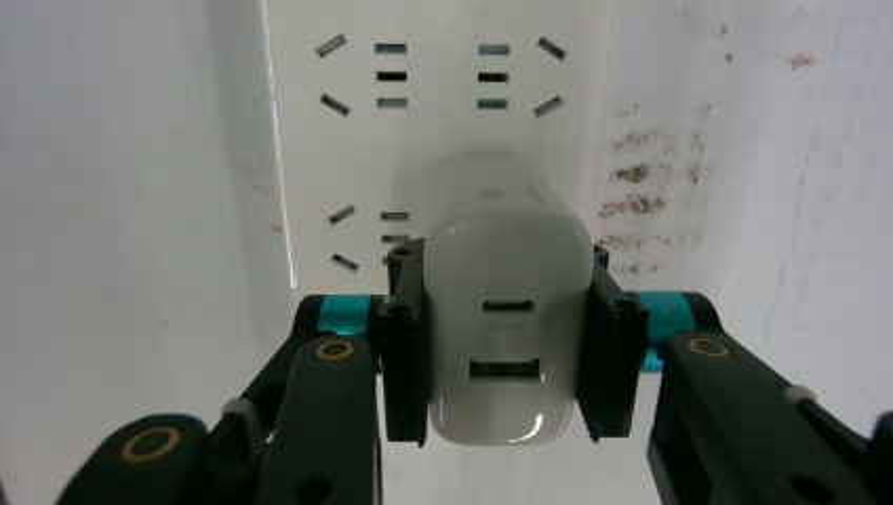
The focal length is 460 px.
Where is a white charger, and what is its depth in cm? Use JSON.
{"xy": [506, 325], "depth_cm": 8.5}
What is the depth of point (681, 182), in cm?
15.3
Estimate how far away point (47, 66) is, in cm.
13.5
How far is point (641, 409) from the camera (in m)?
0.18
